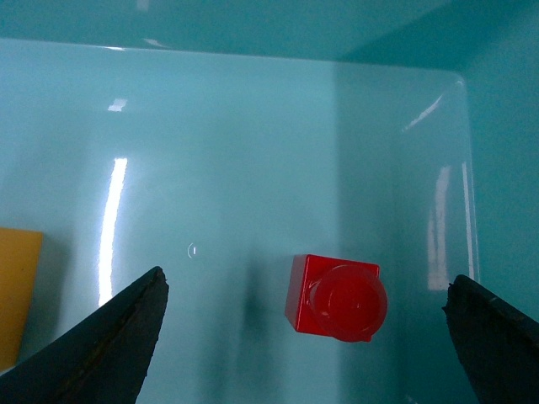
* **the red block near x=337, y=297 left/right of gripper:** right
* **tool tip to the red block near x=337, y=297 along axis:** 1.1 centimeters
